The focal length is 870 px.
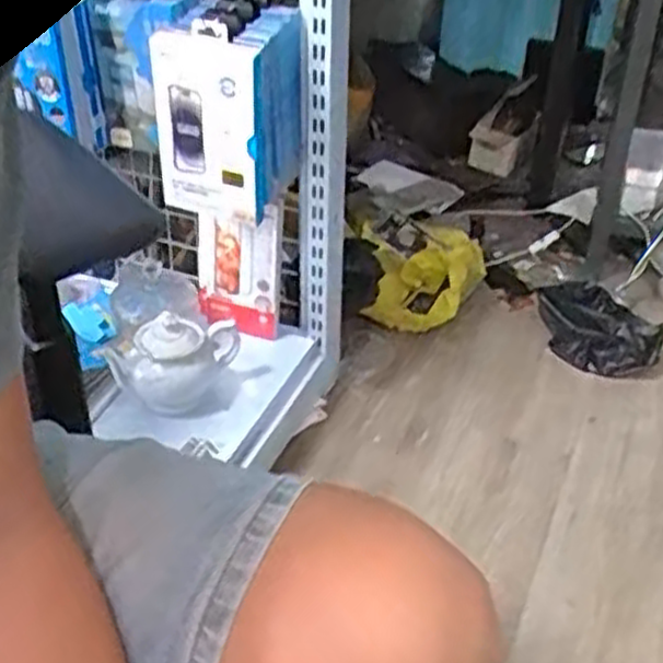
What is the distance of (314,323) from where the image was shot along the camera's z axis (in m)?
1.237

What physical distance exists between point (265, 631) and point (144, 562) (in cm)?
6.4

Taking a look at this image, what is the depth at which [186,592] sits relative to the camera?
0.388 meters

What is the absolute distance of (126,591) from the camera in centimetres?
39.6

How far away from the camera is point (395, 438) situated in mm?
1241

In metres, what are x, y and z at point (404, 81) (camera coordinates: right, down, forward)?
(0.170, -0.587, 2.059)

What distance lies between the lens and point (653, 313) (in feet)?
5.068

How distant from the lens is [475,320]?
58.65 inches

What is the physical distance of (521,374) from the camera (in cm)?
137.3

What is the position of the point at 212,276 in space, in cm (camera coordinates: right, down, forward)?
(-16.8, -7.8, 123.2)

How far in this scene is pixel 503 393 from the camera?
134.7cm

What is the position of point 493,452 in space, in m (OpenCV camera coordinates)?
(0.232, 0.173, 1.243)

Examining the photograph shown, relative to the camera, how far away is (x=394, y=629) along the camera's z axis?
384 millimetres

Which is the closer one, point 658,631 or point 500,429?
point 658,631

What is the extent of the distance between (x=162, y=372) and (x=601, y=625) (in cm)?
59.9

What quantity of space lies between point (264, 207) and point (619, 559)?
2.047 ft

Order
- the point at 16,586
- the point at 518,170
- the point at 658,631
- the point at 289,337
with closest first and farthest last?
the point at 16,586, the point at 658,631, the point at 289,337, the point at 518,170

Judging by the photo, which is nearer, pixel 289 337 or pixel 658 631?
pixel 658 631

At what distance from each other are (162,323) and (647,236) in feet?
3.020

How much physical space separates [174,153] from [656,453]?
76.8cm

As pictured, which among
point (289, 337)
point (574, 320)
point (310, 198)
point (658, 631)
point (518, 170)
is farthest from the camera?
point (518, 170)

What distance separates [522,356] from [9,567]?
113.2 cm

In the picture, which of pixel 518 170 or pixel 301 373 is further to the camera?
pixel 518 170
